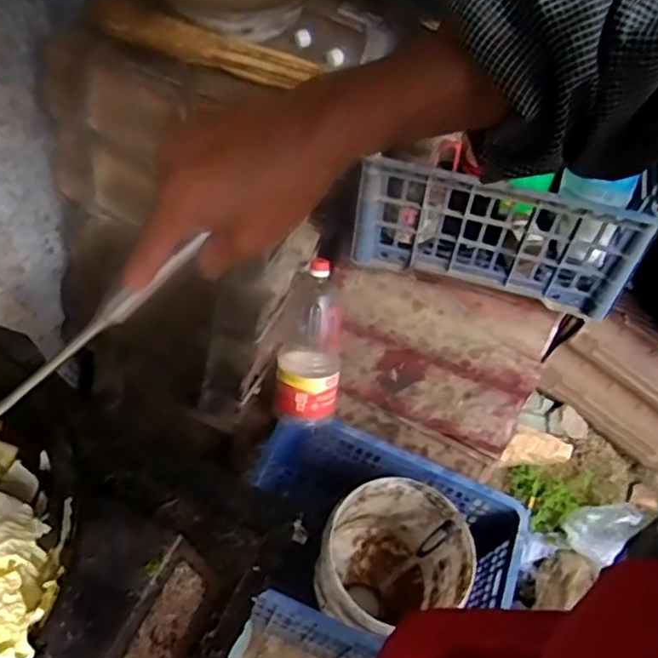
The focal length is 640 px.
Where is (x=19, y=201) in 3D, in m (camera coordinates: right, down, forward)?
(-0.514, -0.212, 1.058)

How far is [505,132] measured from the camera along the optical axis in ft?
1.02

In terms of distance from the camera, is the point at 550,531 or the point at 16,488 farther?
the point at 550,531

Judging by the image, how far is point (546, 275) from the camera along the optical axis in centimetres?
102.7

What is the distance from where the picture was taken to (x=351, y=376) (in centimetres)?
123.9

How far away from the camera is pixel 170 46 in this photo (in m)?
0.90

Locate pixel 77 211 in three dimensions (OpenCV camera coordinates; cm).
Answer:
(-45.3, -21.1, 114.7)

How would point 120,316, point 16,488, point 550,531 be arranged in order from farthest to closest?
point 550,531 > point 16,488 > point 120,316

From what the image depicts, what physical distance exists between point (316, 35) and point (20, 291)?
2.200 feet

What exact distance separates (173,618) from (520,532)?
0.82 meters

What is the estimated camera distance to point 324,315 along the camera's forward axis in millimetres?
1125

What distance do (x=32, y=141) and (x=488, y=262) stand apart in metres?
0.76

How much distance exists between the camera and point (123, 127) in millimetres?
963

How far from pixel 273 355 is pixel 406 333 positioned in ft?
0.85

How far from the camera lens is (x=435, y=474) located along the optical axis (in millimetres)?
1215

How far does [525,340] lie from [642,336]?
17.34 inches

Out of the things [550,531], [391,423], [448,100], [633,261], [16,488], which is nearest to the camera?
[448,100]

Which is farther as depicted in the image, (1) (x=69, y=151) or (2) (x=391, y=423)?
(2) (x=391, y=423)

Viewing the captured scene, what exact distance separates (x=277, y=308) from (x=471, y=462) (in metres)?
0.50

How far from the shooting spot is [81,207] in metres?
1.14

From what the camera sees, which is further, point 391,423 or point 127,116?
point 391,423

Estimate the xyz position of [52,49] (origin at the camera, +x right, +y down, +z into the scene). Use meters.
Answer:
(-0.408, -0.411, 0.947)

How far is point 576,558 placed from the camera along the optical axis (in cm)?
144.8
